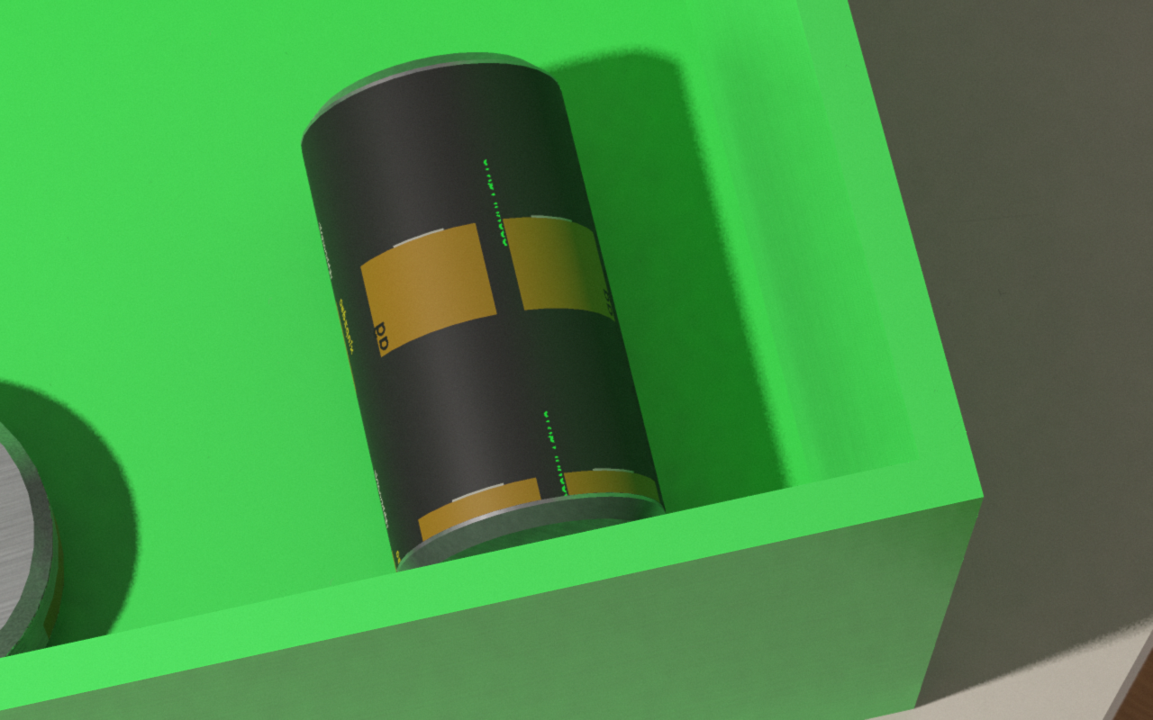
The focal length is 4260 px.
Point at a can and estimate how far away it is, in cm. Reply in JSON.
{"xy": [476, 309], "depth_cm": 100.4}
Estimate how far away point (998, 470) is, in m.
1.065
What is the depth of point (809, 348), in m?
1.014
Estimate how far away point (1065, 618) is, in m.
1.052
